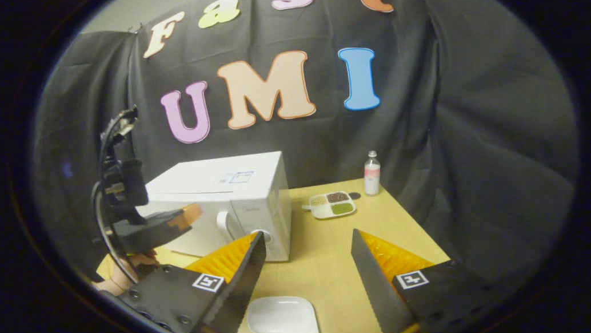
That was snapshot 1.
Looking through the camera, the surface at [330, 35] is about 54 cm away.
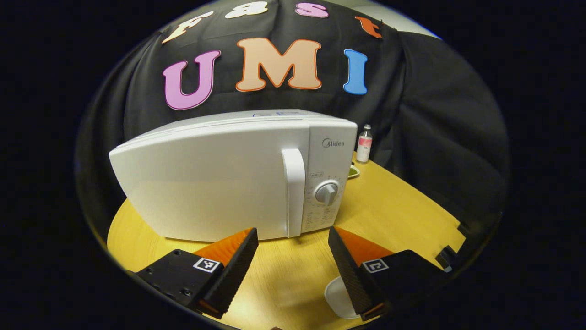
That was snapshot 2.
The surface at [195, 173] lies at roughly 16 cm from the camera.
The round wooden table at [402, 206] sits 33 cm from the camera.
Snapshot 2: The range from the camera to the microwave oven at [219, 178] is 17 cm.
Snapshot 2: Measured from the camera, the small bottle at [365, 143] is 54 cm away.
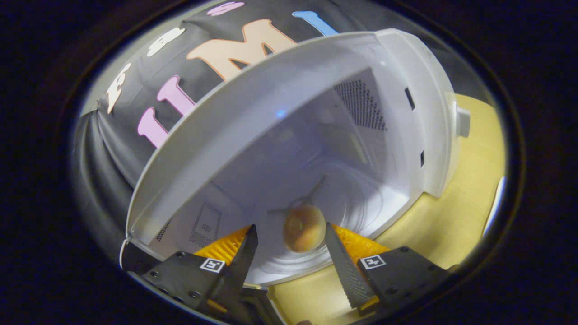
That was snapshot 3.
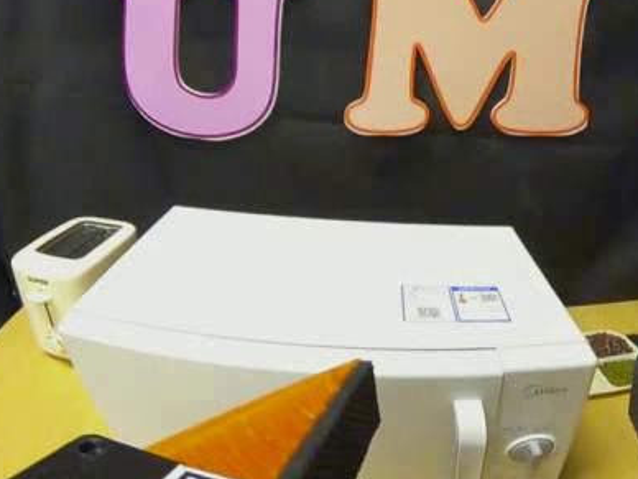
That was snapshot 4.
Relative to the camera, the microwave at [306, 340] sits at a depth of 38 cm.
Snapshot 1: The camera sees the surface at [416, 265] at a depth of 8 cm.
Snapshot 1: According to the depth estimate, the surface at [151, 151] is 80 cm from the camera.
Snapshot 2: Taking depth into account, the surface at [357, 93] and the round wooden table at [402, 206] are 57 cm apart.
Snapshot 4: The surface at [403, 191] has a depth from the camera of 73 cm.
